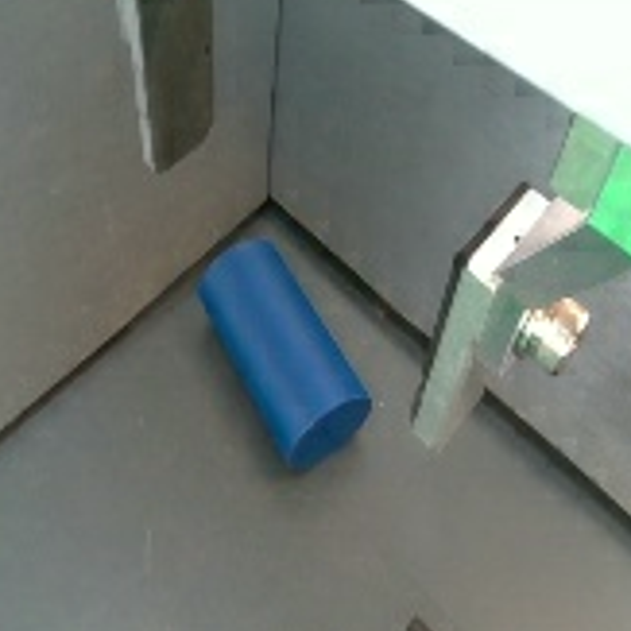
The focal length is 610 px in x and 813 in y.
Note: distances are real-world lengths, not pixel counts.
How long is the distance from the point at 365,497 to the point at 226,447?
0.252ft

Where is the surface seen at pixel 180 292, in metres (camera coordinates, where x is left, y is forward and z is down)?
(0.085, 0.376, -0.011)

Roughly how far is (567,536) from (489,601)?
5.3cm

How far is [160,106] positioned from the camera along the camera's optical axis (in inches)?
6.10

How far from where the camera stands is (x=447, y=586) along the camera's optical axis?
295 millimetres

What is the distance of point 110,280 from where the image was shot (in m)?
0.345

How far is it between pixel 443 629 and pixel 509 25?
9.87 inches

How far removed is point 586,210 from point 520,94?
0.270 metres

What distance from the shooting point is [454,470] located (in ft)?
1.078

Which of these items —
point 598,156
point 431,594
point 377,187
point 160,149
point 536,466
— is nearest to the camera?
point 598,156

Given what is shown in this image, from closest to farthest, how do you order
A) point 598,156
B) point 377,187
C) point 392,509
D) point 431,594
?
point 598,156 → point 431,594 → point 392,509 → point 377,187

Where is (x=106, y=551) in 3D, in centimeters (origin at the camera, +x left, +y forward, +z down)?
(10.4, 28.7, 8.8)

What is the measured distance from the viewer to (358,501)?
314 millimetres

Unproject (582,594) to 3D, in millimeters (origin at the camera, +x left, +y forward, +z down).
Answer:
(-129, 299, 102)

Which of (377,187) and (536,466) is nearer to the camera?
(536,466)

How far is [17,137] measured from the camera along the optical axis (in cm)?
31.4

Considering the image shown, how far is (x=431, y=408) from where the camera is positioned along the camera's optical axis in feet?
0.427

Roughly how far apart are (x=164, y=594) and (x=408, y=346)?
0.583ft

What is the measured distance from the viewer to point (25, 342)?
31.6cm

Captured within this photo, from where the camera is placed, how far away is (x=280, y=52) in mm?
417

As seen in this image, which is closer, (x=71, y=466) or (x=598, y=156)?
(x=598, y=156)

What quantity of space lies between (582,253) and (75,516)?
10.53 inches
